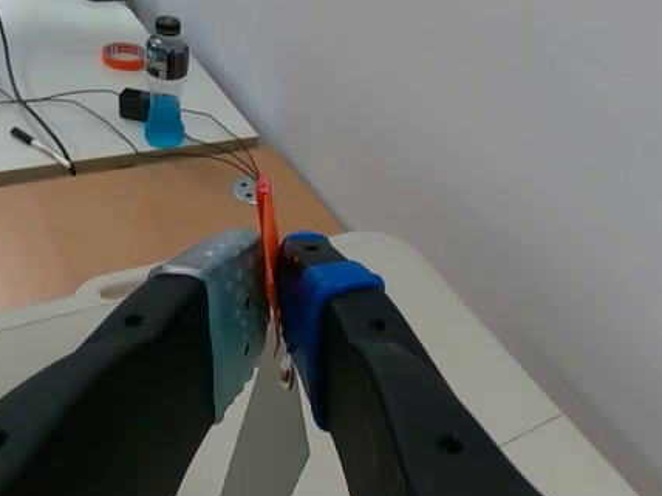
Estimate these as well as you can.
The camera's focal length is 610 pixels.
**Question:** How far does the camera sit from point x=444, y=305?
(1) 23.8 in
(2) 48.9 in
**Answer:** (1)

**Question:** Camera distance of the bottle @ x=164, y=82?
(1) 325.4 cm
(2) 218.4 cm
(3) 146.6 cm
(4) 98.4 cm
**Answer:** (4)

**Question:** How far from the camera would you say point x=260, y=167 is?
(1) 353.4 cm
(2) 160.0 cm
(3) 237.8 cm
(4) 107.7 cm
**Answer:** (4)

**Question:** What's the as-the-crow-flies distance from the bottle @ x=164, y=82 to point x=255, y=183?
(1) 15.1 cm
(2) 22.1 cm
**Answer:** (2)

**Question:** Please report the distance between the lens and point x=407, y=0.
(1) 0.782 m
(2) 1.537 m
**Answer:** (1)

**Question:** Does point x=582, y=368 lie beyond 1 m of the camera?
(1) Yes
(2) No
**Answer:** (2)

